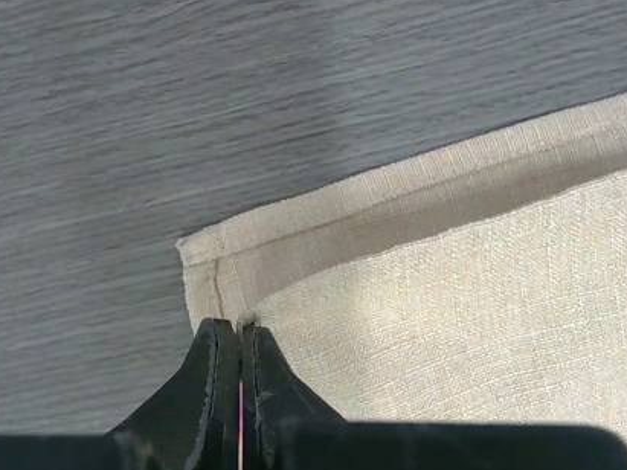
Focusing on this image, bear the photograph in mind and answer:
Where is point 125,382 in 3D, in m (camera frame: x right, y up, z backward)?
(-0.062, -0.048, -0.189)

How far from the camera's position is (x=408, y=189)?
0.184m

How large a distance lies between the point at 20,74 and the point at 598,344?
0.644ft

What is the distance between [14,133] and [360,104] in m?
0.110

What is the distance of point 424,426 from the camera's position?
0.117ft

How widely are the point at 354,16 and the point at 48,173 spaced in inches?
4.21

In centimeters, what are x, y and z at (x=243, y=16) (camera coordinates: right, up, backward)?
(-2.1, 6.6, -18.3)

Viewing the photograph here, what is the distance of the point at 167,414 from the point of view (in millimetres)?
84

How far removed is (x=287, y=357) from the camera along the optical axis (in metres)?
0.183

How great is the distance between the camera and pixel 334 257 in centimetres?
18.5

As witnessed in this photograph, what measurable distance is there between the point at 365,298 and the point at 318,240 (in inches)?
0.89

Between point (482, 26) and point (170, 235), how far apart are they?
112mm

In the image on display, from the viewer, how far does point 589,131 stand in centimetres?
18.3

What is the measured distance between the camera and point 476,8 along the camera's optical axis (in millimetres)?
183

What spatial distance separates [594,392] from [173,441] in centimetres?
15.3

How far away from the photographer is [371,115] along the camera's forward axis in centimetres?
18.4

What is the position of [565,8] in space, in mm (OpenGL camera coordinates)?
(72, 65, -182)

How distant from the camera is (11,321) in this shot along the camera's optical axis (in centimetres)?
18.8
